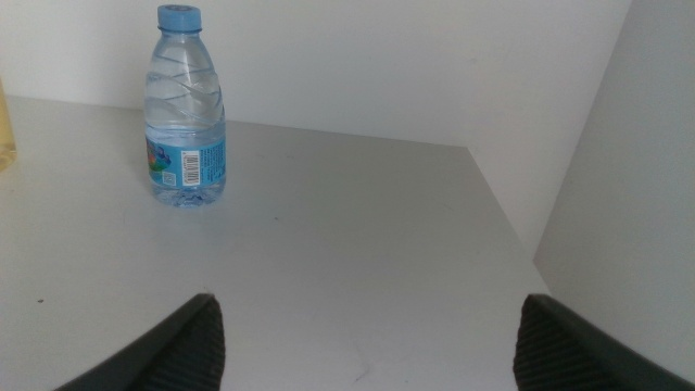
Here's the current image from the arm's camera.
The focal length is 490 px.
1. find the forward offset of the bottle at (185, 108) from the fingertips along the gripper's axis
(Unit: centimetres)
30.1
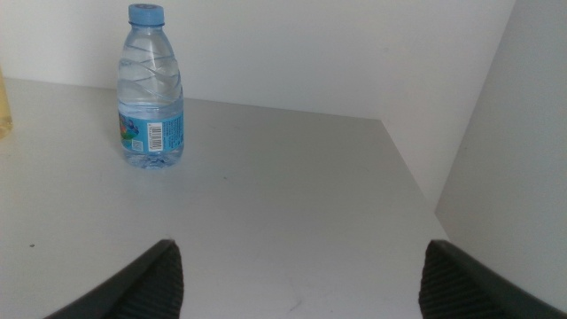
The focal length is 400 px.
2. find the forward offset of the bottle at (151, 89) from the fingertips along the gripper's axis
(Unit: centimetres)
30.1
